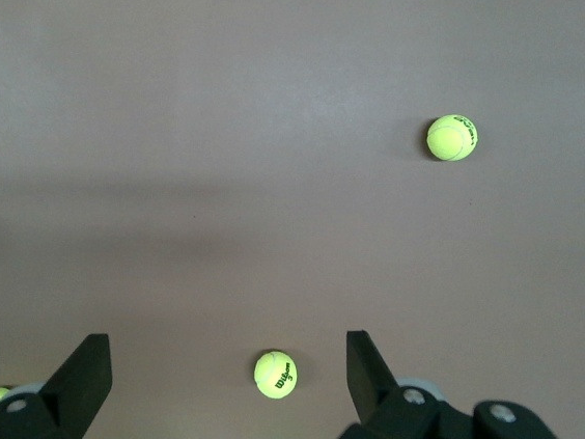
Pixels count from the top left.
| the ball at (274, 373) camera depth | 0.609 meters |
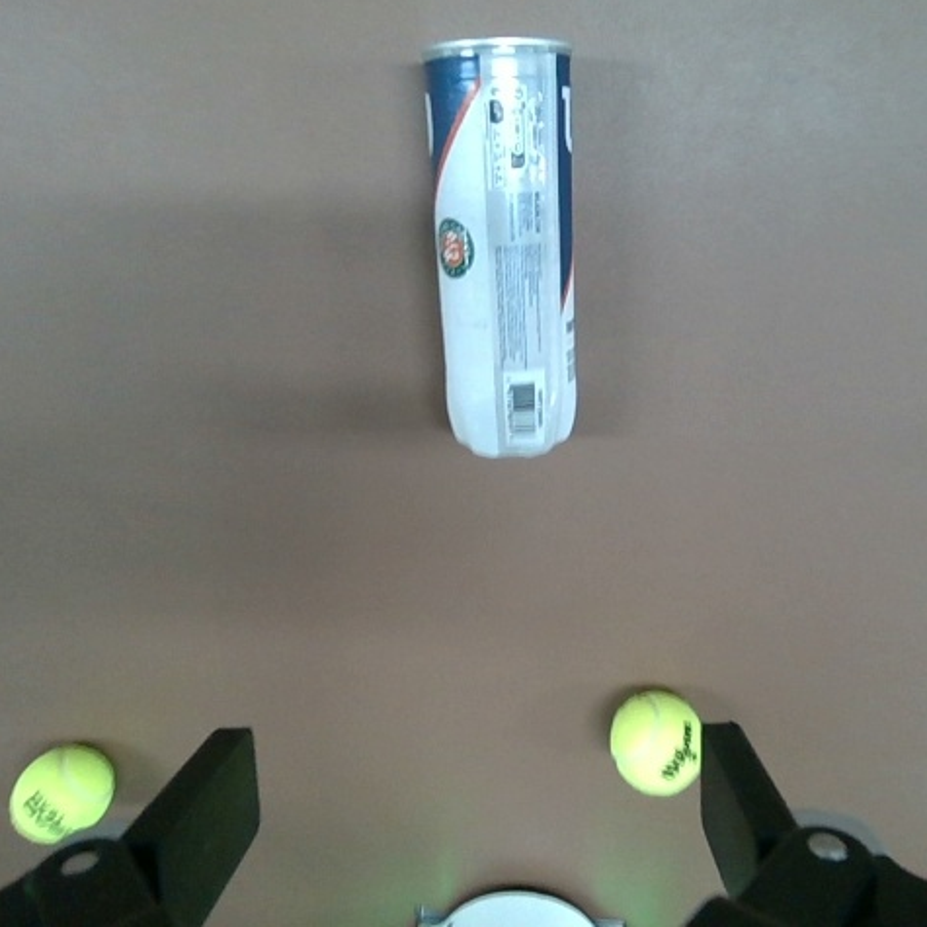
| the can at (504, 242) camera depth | 0.376 meters |
